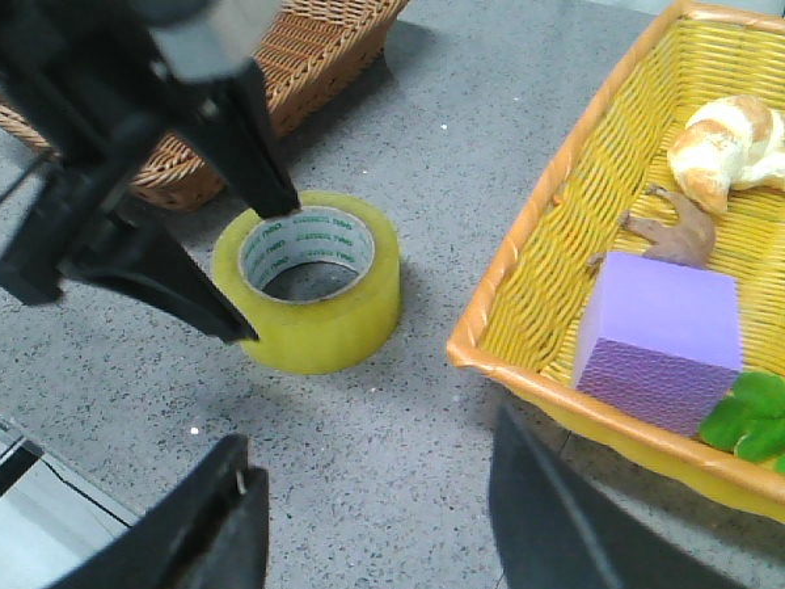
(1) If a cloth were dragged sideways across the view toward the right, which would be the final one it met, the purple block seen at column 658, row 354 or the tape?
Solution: the purple block
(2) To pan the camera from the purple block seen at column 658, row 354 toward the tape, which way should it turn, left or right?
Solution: left
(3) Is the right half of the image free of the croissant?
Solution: no
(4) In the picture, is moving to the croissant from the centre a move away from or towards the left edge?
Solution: away from
